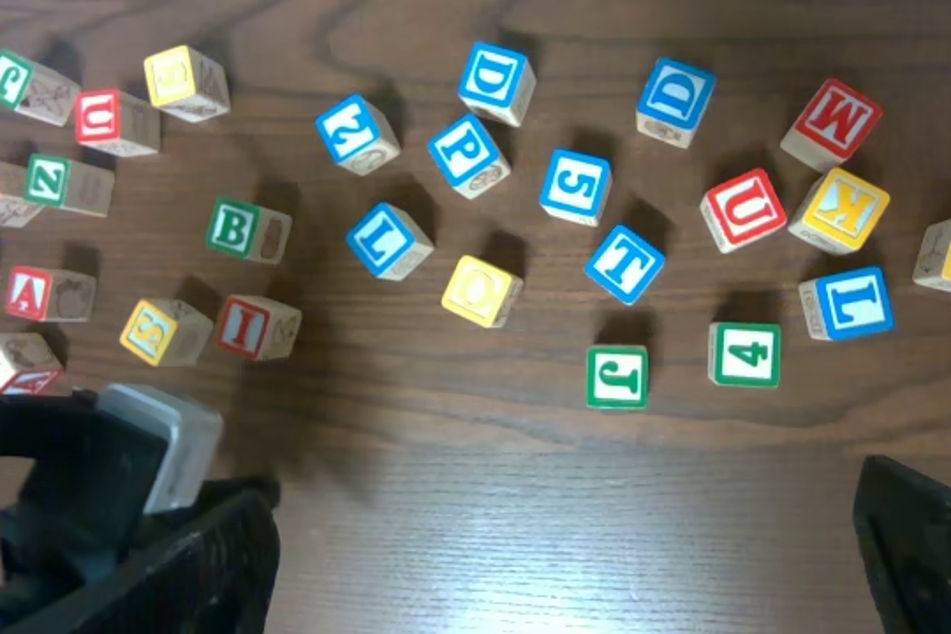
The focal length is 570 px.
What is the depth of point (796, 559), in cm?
29.9
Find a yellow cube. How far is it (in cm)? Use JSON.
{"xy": [842, 208], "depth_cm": 27.0}
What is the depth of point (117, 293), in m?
0.368
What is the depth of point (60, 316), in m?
0.351
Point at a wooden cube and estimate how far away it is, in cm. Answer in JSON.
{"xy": [166, 335], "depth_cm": 32.7}
